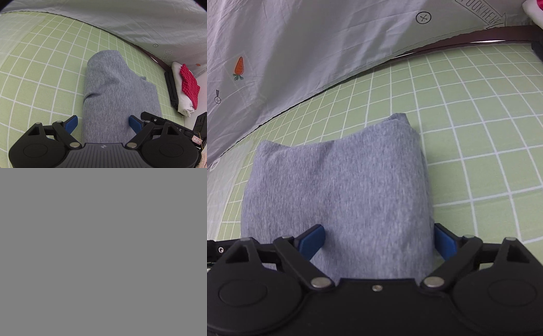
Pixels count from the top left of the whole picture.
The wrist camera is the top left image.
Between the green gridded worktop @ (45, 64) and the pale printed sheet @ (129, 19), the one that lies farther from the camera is the pale printed sheet.
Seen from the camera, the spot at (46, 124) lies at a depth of 145 mm.
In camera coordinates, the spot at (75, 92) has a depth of 203 mm.
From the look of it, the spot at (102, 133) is 135 mm from the camera.
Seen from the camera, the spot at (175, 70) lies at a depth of 459 mm.
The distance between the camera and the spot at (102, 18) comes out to 294 mm.
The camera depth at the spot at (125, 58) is 356 mm.
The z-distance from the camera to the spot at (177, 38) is 301 mm.
